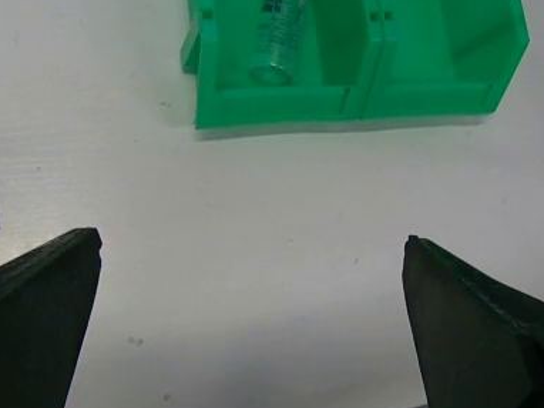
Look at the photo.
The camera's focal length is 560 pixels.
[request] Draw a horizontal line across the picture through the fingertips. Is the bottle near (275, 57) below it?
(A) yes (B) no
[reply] B
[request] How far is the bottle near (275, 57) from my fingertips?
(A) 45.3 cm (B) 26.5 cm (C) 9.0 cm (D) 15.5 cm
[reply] B
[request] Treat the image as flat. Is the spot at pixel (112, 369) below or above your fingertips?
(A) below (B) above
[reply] A
